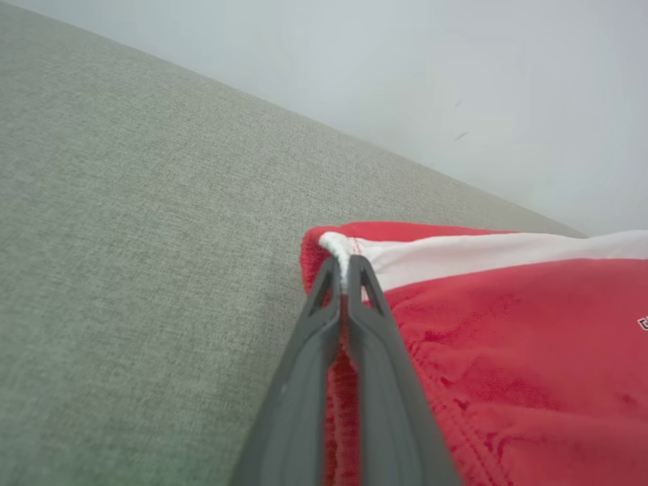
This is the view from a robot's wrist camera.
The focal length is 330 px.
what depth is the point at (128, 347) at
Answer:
112 millimetres
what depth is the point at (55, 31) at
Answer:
240 millimetres
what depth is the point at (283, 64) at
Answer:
420 millimetres
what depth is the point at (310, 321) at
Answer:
79 millimetres
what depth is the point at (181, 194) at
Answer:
167 millimetres
